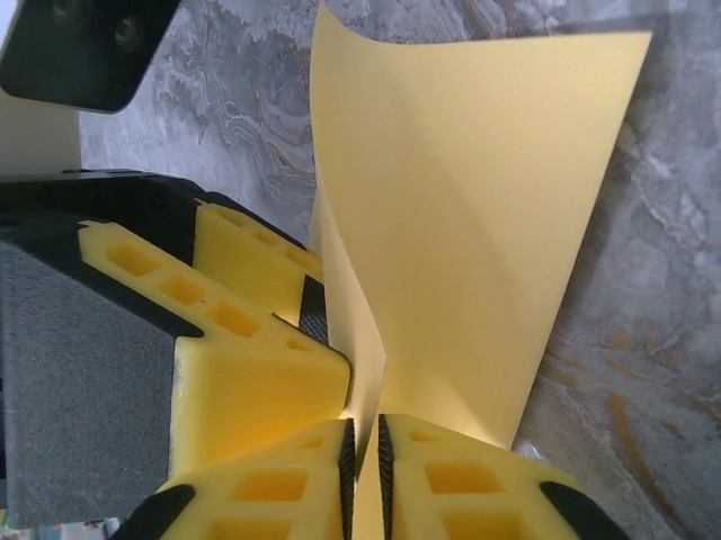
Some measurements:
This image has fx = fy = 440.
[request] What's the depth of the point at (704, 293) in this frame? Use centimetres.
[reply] 7.1
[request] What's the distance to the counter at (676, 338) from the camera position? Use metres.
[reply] 0.074
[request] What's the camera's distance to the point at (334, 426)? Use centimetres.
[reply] 8.3
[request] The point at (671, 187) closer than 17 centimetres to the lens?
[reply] Yes.
